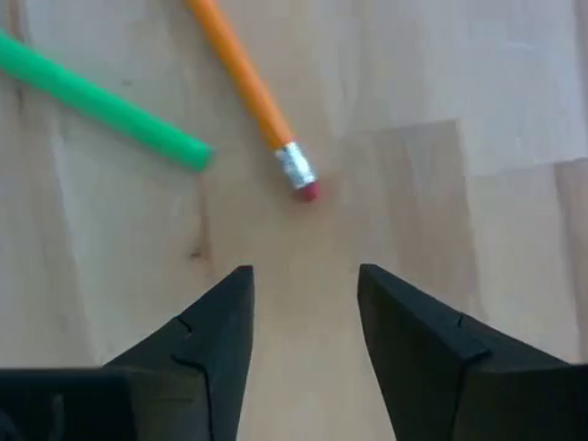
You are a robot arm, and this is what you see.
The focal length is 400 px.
How does the arm need to move the fingertips, in the gripper frame, to reach the marker at <48, 76> (cm)? Roughly 8.3 centimetres left, 5.4 centimetres up and 3.7 centimetres forward.
